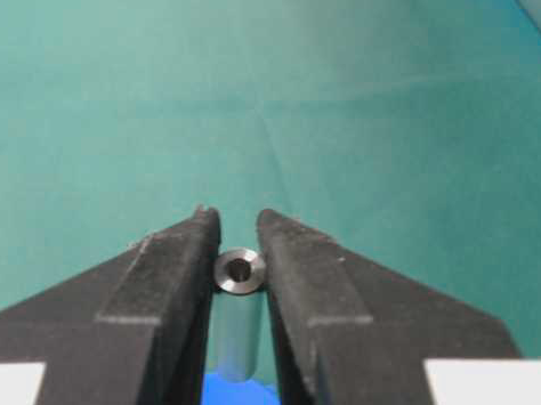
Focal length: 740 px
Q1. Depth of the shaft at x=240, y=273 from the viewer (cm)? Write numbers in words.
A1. fifteen centimetres

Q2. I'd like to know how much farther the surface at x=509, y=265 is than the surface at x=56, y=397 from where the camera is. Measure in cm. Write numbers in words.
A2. twenty-eight centimetres

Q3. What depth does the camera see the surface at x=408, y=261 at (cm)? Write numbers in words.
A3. thirty-four centimetres

